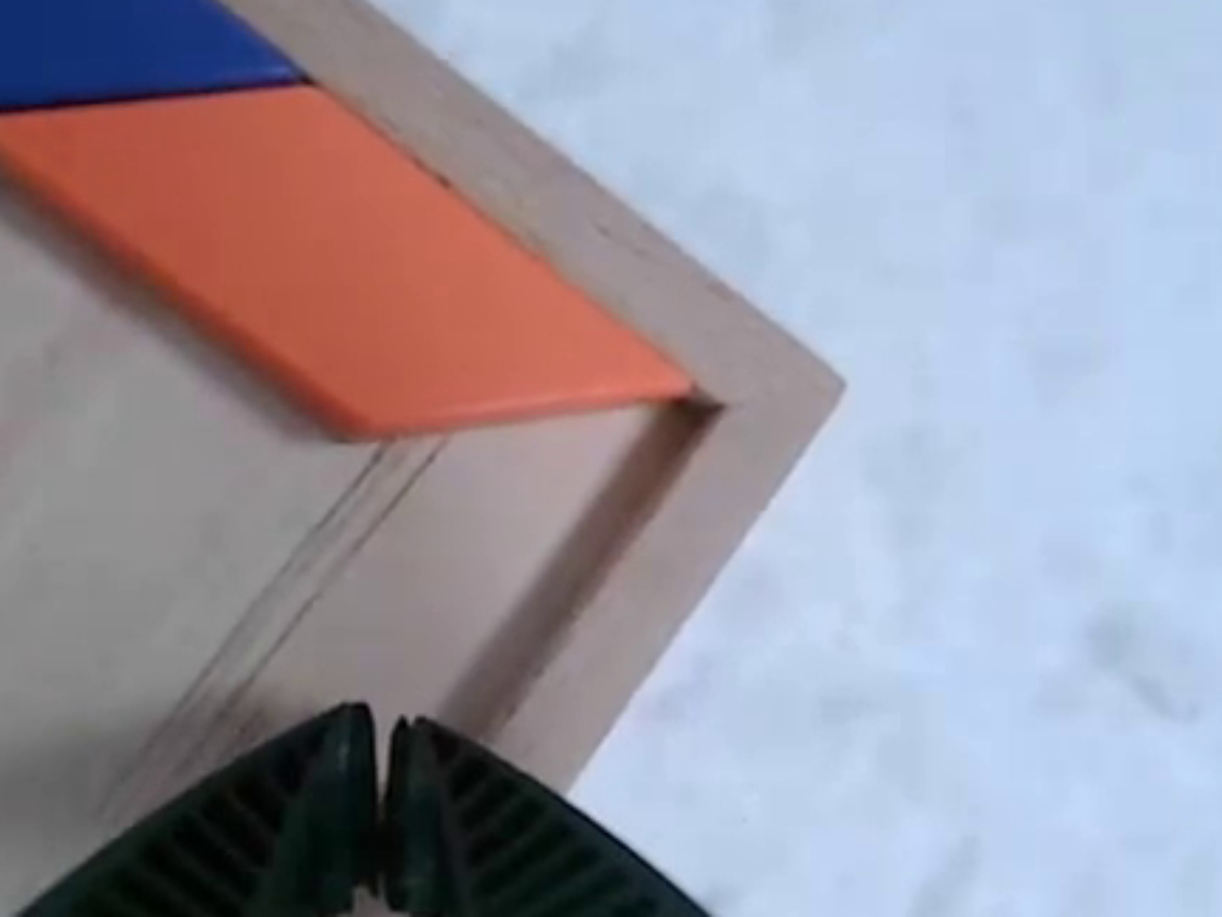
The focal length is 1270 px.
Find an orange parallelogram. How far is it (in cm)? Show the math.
Position in the image: (320, 263)
Edge pixels: (245, 363), (404, 154)
Apparent size = sqrt((404 - 245)^2 + (363 - 154)^2) = 263 px
Physical size: about 2.6 cm
Distance from the camera = focal length * physical size / apparent size = 1270 * 2.6 / 263 = 12.6 cm
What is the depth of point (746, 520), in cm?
12.9
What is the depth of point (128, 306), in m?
0.126
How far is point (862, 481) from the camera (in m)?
0.138
